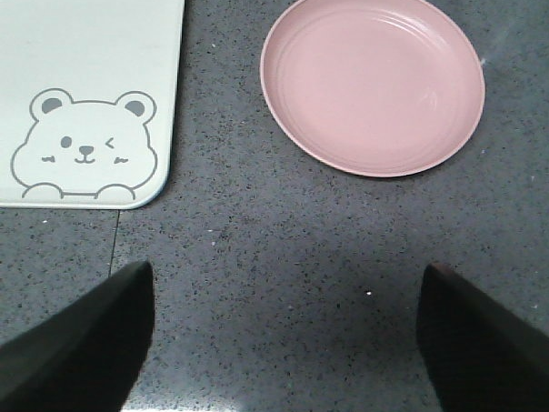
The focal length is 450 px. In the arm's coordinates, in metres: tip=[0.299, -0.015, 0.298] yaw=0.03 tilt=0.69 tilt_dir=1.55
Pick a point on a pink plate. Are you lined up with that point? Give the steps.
Pink plate: pixel (373, 80)
Going straight down, the gripper lands at: (269, 321)
Offset right in the picture ≈ 0.091 m
Offset up in the picture ≈ 0.219 m
Picture right, in the arm's axes = (cos(yaw), sin(yaw)) = (cos(0.03), sin(0.03)) = (1.000, 0.030)
Picture up, in the arm's axes = (-sin(yaw), cos(yaw)) = (-0.030, 1.000)
Move = offset right × picture right + offset up × picture up = 0.091 × (1.000, 0.030) + 0.219 × (-0.030, 1.000) = (0.084, 0.222) m
Target = tip + move = (0.299, -0.015) + (0.084, 0.222) = (0.383, 0.207) m
Distance to move = √(0.084² + 0.222²) = 0.237 m
Lined up (within 0.02 m)? 0.237 ≥ 0.02, so no
